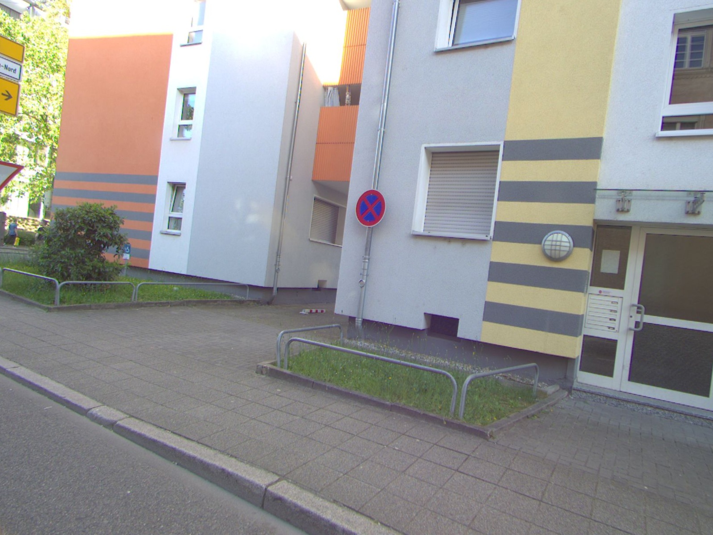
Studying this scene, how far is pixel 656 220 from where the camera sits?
5.26 metres

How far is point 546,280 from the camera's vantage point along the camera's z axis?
580 centimetres

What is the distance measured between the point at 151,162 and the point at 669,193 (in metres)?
13.9

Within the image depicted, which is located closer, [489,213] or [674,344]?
[674,344]

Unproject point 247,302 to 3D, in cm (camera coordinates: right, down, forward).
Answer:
(-288, 90, 1176)

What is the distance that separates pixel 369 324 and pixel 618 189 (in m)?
4.12

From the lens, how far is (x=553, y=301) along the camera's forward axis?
5.76 metres

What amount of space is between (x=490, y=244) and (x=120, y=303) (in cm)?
740

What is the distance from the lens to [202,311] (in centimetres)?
978

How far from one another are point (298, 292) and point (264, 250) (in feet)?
7.10

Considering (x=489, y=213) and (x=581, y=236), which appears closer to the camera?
(x=581, y=236)

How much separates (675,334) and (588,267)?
1.33 m

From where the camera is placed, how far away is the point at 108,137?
50.1ft

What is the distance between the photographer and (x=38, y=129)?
31104mm

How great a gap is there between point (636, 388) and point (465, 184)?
3.62 meters

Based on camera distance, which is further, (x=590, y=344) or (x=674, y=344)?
(x=590, y=344)

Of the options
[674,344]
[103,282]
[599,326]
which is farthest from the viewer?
[103,282]

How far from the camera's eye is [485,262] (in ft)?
20.6

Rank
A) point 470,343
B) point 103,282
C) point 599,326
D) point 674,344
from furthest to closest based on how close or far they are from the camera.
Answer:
point 103,282, point 470,343, point 599,326, point 674,344

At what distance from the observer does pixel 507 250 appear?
6.13m

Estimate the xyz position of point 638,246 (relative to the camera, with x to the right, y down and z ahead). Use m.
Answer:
(3.71, -0.26, 5.64)

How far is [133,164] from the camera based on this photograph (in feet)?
47.9

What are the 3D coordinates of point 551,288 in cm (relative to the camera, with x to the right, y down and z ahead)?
(261, 27, 574)
